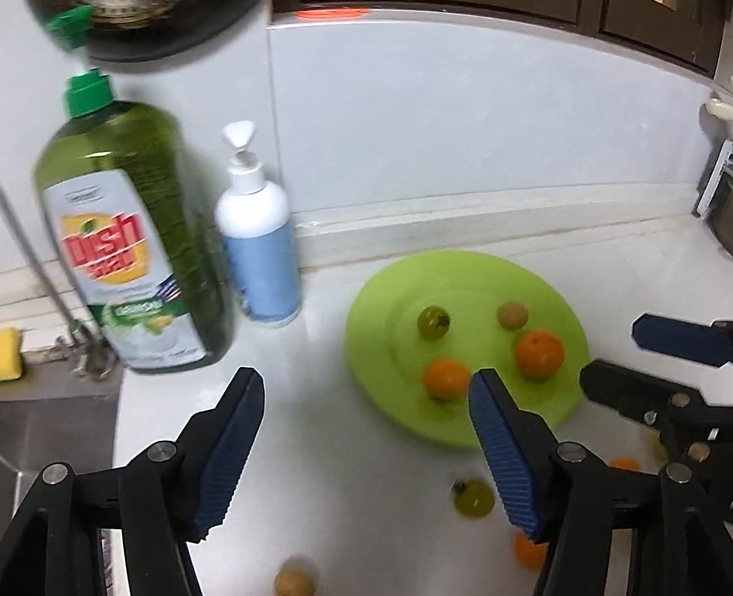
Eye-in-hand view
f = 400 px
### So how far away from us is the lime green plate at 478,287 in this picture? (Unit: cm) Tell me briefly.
Approximately 39.3 cm.

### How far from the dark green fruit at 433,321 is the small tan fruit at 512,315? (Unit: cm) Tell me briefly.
Estimated: 7.8 cm.

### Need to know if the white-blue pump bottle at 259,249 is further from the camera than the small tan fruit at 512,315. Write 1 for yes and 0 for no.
0

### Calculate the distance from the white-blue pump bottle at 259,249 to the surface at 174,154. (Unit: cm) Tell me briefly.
9.7 cm or so.

